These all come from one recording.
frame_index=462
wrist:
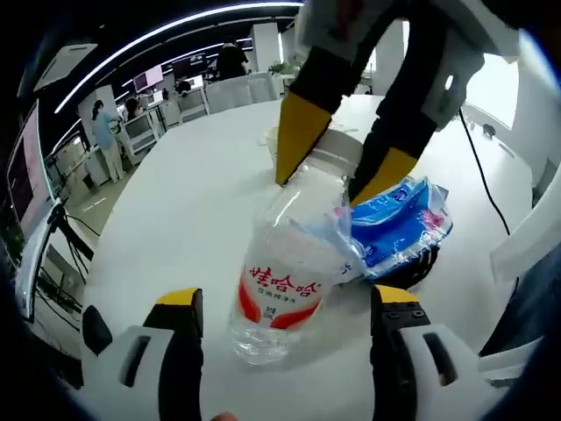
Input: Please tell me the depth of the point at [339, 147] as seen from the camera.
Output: Approximately 8.3 cm.
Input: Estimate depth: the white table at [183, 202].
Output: Approximately 31.3 cm.
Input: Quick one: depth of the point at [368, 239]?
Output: Approximately 16.7 cm.
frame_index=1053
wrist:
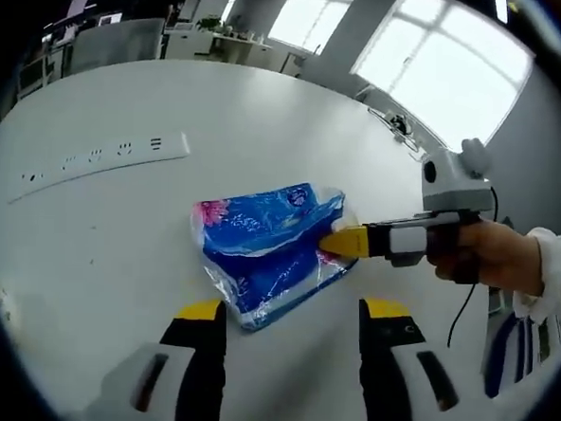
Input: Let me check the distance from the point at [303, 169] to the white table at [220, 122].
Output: Approximately 14.9 cm.
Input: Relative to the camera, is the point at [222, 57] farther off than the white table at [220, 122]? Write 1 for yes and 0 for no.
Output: 1
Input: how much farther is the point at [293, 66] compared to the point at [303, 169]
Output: Approximately 198.6 cm.
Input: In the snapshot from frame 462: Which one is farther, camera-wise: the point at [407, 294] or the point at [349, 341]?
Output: The point at [349, 341].
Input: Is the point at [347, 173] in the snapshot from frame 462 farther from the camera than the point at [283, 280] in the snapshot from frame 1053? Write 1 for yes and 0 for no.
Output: 0
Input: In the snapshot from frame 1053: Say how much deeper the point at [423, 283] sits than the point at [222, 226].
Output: Approximately 6.4 cm.
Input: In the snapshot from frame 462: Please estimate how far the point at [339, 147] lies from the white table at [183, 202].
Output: Approximately 32.1 cm.
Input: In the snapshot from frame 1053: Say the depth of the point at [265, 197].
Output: Approximately 19.6 cm.
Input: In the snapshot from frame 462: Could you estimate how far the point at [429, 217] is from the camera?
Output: Approximately 16.6 cm.
